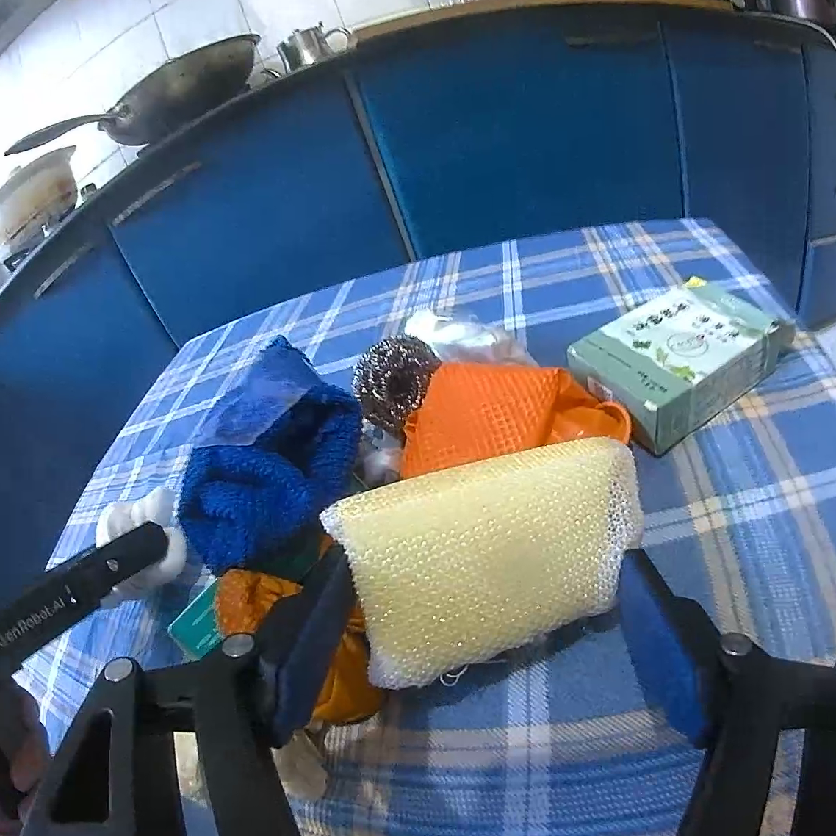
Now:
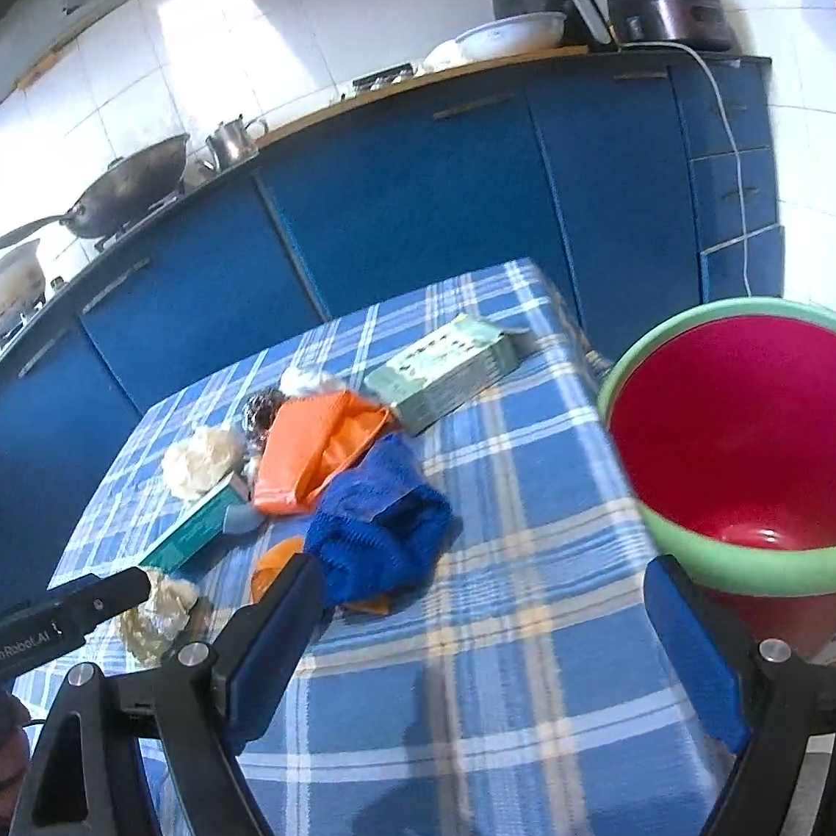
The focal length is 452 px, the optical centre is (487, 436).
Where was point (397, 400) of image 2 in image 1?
[655, 400]
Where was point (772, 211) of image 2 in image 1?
out of view
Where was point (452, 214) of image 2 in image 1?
[573, 153]
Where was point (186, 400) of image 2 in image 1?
[236, 336]
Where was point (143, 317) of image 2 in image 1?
[188, 232]
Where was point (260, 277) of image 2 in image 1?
[339, 194]
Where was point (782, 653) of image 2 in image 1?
on the gripper
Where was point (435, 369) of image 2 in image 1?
[698, 358]
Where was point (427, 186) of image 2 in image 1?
[550, 117]
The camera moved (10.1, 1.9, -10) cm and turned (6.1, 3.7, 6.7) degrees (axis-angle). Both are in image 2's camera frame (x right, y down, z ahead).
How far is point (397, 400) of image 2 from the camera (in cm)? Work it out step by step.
Same point in image 1: (655, 400)
Lens distortion: too large to triangulate
Estimated depth ≈ 25.7 cm
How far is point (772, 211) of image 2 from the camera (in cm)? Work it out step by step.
Same point in image 1: out of view, so can't triangulate
Estimated depth ≈ 97.6 cm
